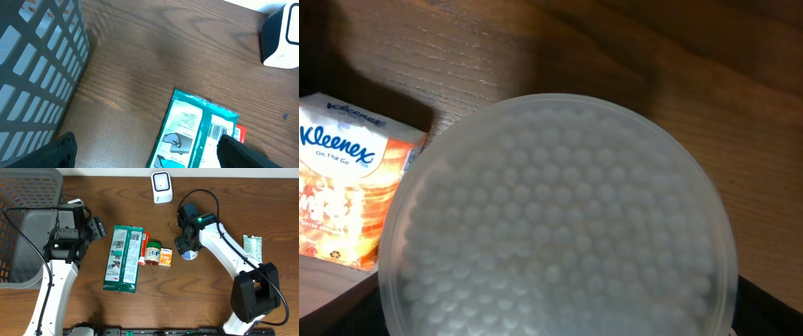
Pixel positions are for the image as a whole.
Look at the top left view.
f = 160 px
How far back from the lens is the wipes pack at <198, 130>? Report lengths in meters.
Estimated at 0.300 m.
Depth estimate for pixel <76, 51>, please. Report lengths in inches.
It's about 9.0 in away.
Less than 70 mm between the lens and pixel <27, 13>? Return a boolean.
false
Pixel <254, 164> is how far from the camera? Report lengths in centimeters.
The depth is 6.4 cm.
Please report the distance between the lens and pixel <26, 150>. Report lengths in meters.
Maybe 0.179 m.
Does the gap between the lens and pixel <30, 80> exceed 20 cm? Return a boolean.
false
